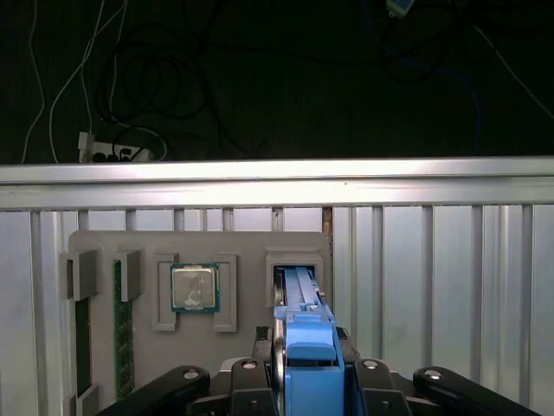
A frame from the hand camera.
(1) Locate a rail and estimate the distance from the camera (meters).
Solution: (277,182), 0.276 m
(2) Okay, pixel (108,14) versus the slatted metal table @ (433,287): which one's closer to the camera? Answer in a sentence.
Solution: Comparing pixel (108,14) with the slatted metal table @ (433,287), the nearer to the camera is the slatted metal table @ (433,287).
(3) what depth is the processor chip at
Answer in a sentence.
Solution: The processor chip lies at roughly 0.257 m from the camera.
